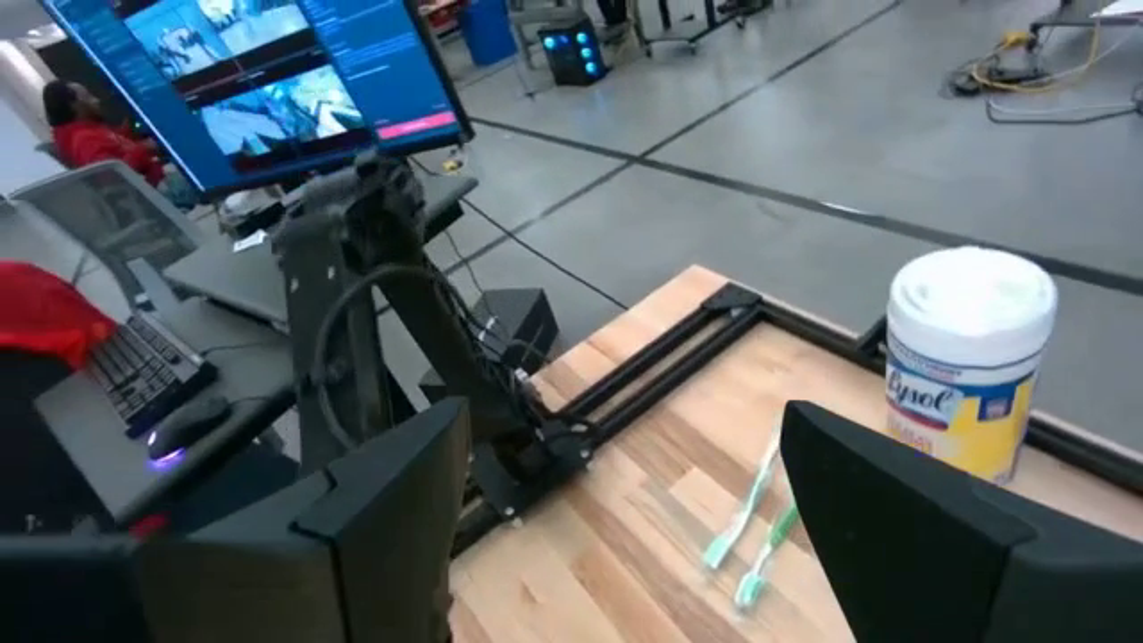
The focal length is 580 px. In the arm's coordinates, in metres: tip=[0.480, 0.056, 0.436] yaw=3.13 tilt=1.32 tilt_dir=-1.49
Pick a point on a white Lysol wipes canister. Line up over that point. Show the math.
White Lysol wipes canister: at (970, 293)
Going straight down, the gripper lands: below the image
Gap right in the image ~ 0.218 m
Gap up in the image ~ 0.283 m
Image right, in the arm's axes = (cos(yaw), sin(yaw)) = (cos(3.13), sin(3.13)) = (-1.000, 0.012)
Image up, in the arm's axes = (-sin(yaw), cos(yaw)) = (-0.012, -1.000)
Move = gap right * image right + gap up * image up = 0.218 * (-1.000, 0.012) + 0.283 * (-0.012, -1.000) = (-0.221, -0.280) m
Goal = tip + move = (0.480, 0.056) + (-0.221, -0.280) = (0.259, -0.224) m
Length of the move = sqrt((-0.221)**2 + (-0.280)**2) = 0.357 m
Lined up to begin with (within 0.02 m)? 0.357 >= 0.02, so no
